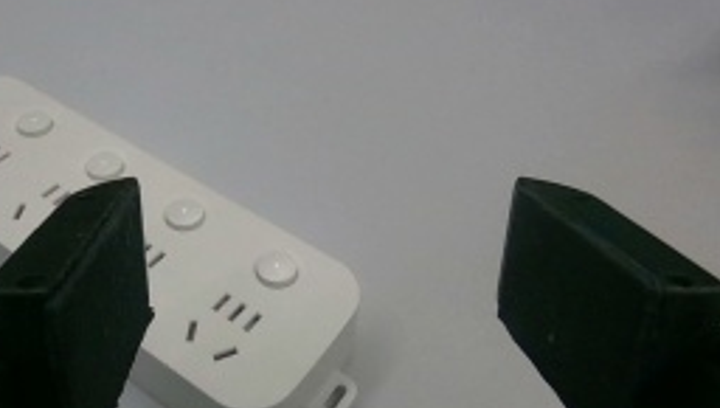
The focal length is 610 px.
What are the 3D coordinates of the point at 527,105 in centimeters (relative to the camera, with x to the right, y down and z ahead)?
(9.0, -5.3, 35.2)

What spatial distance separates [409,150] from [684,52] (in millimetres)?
217

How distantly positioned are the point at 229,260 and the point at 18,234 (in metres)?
0.076

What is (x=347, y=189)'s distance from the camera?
0.939 ft

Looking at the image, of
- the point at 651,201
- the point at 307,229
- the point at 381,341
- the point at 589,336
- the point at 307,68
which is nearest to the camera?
the point at 589,336

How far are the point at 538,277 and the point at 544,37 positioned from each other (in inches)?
13.37

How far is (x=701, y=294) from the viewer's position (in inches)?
3.08

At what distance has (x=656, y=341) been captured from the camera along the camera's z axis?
0.080m

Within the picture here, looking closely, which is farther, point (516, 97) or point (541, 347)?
point (516, 97)

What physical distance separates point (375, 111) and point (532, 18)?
158mm

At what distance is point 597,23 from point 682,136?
0.383 feet

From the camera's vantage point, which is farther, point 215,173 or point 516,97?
point 516,97

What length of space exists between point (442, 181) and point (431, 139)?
0.101ft

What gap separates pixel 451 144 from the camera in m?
0.320

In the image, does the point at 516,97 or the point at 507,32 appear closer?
the point at 516,97

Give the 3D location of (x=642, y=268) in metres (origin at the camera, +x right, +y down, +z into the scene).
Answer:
(0.036, 0.008, 0.082)

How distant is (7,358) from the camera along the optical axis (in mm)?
69

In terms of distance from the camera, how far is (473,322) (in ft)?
0.793

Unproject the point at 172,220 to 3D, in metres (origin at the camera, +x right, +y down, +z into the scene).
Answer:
(-0.068, 0.006, 0.213)

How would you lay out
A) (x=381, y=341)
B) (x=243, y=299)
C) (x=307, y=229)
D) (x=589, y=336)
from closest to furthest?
(x=589, y=336) < (x=243, y=299) < (x=381, y=341) < (x=307, y=229)

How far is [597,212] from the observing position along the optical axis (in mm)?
98

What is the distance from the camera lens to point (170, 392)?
18.7 cm

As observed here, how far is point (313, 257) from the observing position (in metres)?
0.212
